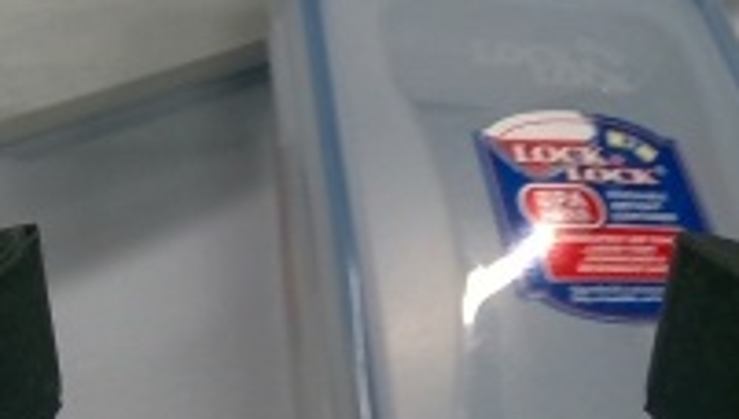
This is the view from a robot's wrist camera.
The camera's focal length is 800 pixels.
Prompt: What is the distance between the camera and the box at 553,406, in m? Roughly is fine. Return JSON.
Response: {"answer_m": 0.14}

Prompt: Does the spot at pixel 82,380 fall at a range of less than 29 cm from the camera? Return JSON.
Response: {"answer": true}

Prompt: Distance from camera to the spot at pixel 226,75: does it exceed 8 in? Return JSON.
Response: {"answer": true}

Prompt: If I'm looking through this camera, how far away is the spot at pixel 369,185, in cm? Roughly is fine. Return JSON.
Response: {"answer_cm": 16}

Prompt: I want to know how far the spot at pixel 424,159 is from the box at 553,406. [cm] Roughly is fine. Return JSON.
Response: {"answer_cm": 6}

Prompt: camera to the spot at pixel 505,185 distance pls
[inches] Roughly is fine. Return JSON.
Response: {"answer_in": 7}

